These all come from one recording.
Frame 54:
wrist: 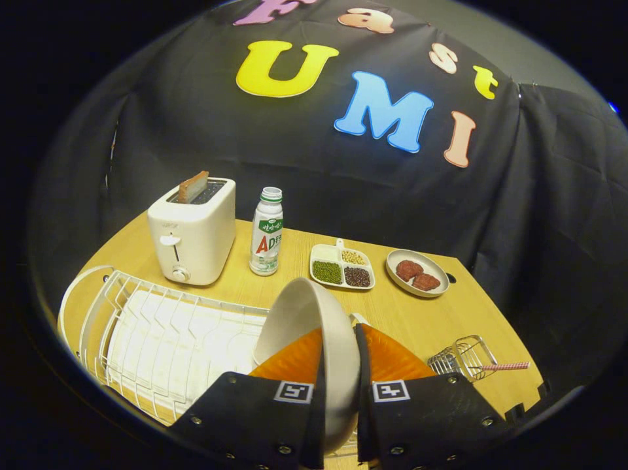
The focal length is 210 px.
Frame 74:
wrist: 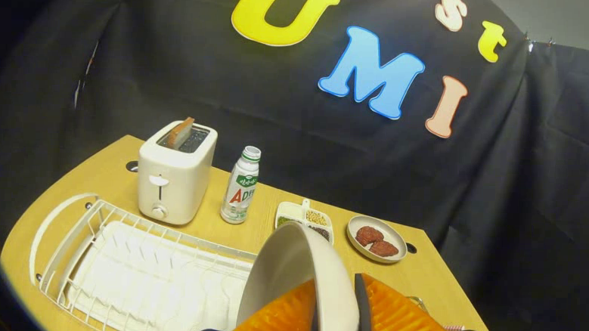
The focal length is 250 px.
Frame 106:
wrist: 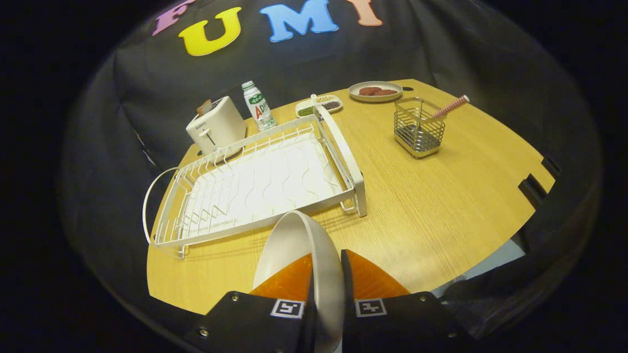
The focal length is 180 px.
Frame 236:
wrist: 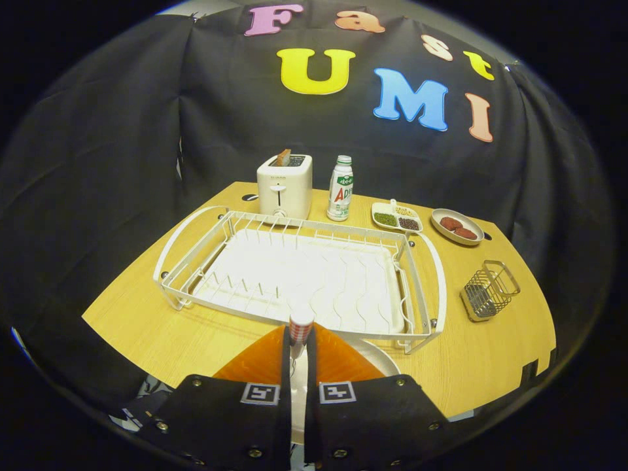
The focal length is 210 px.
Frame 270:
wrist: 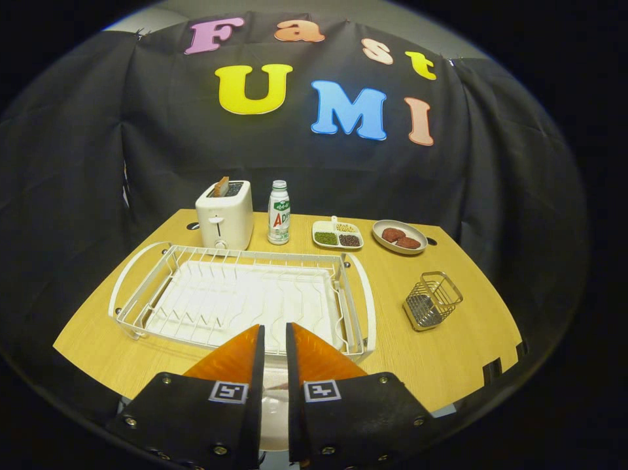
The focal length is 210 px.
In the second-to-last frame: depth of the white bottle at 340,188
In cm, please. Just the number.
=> 51.6
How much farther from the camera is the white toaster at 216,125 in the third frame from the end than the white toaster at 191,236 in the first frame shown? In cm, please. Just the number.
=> 12.7
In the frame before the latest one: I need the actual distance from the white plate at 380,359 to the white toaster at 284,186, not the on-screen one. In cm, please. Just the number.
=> 42.1
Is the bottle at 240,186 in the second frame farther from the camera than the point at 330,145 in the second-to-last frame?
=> No.
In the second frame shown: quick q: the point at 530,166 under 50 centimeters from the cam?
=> No.
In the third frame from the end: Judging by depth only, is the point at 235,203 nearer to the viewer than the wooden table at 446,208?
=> No.
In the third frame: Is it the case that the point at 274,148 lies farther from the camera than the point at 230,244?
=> Yes.
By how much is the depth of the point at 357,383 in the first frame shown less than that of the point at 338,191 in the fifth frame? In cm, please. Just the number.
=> 85.4
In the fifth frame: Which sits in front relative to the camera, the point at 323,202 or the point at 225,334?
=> point at 225,334
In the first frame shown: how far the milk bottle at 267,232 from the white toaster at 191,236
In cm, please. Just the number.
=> 12.7
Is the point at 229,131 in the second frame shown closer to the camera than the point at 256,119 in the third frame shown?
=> No.
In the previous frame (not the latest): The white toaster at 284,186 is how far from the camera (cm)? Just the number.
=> 47.0
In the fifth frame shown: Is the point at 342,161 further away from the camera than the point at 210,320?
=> Yes.
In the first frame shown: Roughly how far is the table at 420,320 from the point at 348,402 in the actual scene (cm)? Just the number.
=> 36.7
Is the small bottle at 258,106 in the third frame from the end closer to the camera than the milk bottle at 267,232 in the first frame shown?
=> No.
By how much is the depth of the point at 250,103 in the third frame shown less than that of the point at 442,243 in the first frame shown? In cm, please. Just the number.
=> 45.7
